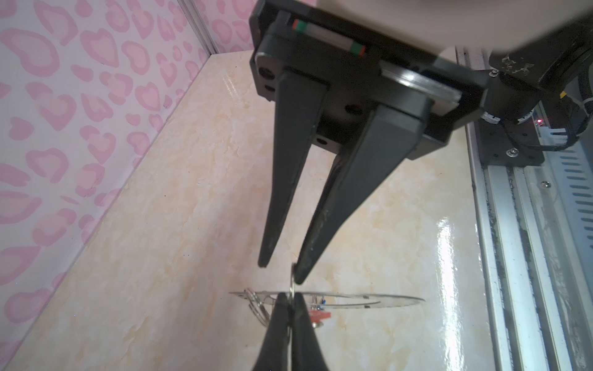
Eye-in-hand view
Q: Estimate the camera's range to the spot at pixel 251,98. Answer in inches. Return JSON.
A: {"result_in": 21.6}
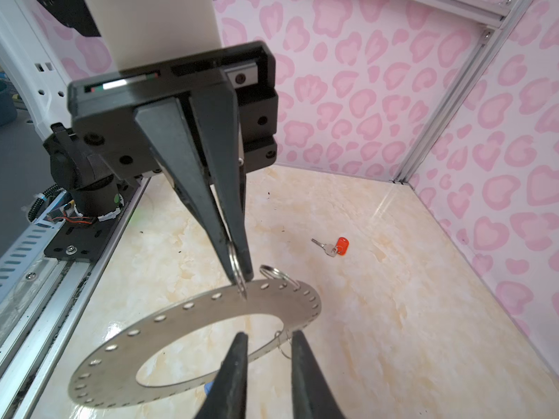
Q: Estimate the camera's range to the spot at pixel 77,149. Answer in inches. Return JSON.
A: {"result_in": 11.6}
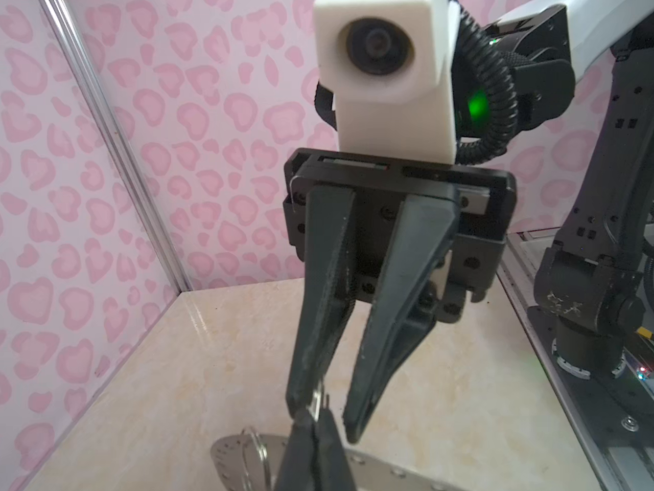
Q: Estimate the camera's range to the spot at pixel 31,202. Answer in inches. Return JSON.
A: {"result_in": 22.0}
